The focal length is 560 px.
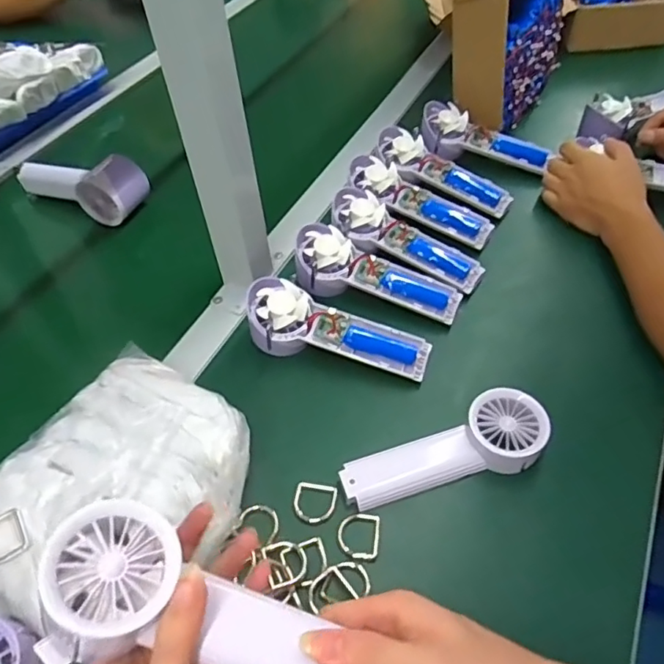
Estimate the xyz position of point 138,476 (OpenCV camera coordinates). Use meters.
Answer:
(-0.143, 0.106, 0.410)

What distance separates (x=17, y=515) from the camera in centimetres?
39.6

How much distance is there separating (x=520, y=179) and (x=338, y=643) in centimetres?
58.7

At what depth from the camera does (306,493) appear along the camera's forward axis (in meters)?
0.443

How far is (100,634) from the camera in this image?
25.0 cm

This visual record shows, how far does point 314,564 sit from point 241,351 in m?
0.211

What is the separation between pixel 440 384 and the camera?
510 millimetres

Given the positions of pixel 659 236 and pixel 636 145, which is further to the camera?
pixel 636 145

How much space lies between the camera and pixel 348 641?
0.281 m

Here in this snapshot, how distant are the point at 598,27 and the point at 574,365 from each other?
29.60 inches

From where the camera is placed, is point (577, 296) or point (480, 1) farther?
point (480, 1)

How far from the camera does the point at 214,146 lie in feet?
1.492

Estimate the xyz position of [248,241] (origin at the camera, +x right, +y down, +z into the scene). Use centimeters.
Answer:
(-8.0, -8.7, 53.6)

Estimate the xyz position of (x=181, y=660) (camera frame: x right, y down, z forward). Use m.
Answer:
(-0.070, 0.153, 0.258)

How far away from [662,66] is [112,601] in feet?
3.743

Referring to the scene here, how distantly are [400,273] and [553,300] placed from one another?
0.541ft

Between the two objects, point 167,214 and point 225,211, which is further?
point 167,214

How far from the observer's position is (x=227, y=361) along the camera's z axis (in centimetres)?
52.7

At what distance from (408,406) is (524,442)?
10.5 centimetres

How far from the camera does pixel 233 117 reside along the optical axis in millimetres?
451

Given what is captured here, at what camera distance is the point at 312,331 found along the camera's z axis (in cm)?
51.8

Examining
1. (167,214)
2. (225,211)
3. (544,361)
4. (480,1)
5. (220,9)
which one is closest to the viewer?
(220,9)

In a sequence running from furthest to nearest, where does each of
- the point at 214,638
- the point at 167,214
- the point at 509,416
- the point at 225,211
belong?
the point at 167,214
the point at 225,211
the point at 509,416
the point at 214,638
